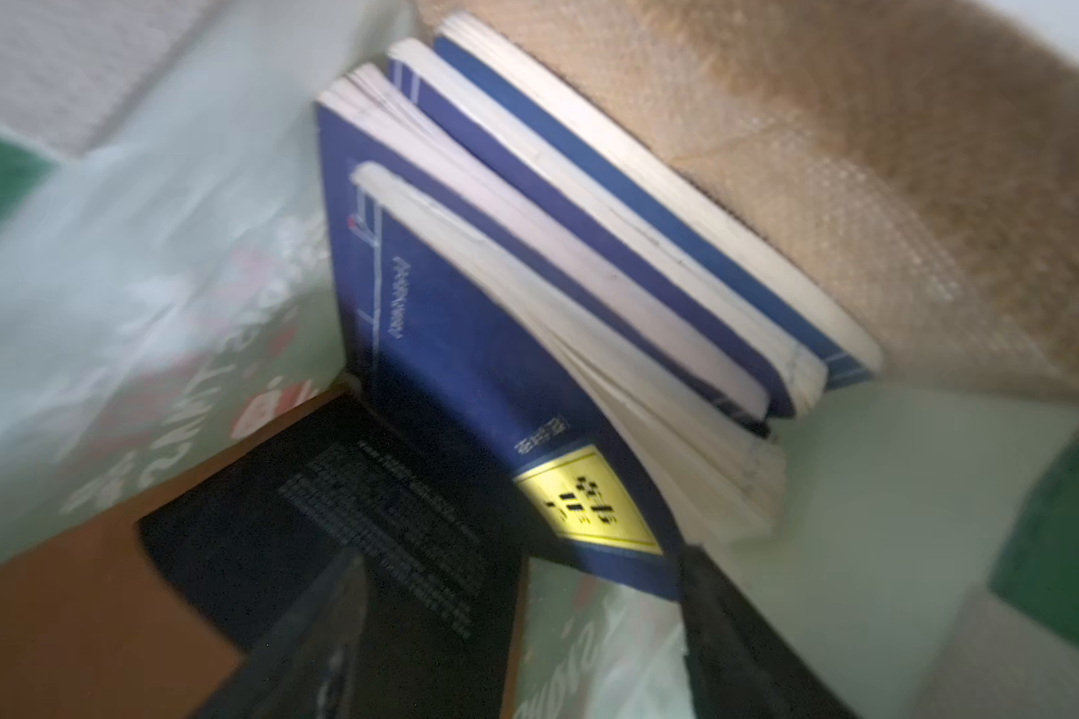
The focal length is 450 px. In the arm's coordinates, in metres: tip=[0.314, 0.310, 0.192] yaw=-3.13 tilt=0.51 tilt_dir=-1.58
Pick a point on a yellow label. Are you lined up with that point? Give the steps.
Yellow label: pixel (574, 487)
Where the gripper would land: (524, 475)
Gap right in the image ≈ 0.016 m
Gap up in the image ≈ 0.002 m
Image right, in the arm's axes = (cos(yaw), sin(yaw)) = (cos(-3.13), sin(-3.13)) = (-1.000, -0.012)
Image up, in the arm's axes = (-sin(yaw), cos(yaw)) = (0.012, -1.000)
Move = gap right * image right + gap up * image up = 0.016 * (-1.000, -0.012) + 0.002 * (0.012, -1.000) = (-0.016, -0.002) m
Target = tip + move = (0.314, 0.310) + (-0.016, -0.002) = (0.298, 0.308) m
Length of the move = sqrt((-0.016)^2 + (-0.002)^2) = 0.016 m
Lined up (within 0.02 m)? 0.016 < 0.02, so yes
